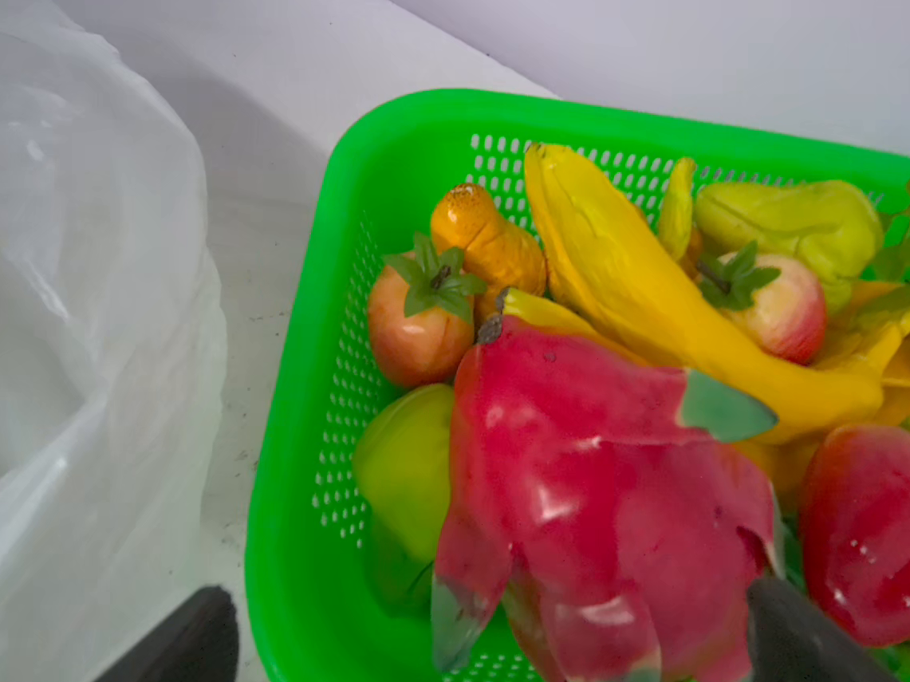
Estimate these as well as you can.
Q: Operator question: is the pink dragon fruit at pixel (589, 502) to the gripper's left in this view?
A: no
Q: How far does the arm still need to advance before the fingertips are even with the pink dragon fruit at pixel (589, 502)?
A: 4.0 cm
